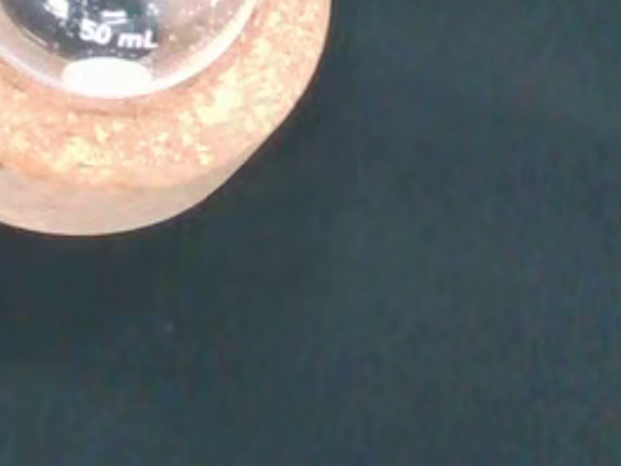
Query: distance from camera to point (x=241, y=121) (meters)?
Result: roughly 0.23 m
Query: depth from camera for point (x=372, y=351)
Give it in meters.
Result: roughly 0.26 m
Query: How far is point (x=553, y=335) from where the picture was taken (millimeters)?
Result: roughly 274 mm
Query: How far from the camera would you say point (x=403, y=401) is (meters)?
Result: roughly 0.26 m
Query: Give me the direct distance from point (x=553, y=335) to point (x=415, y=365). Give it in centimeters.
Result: roughly 3 cm
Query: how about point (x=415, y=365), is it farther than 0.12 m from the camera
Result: yes
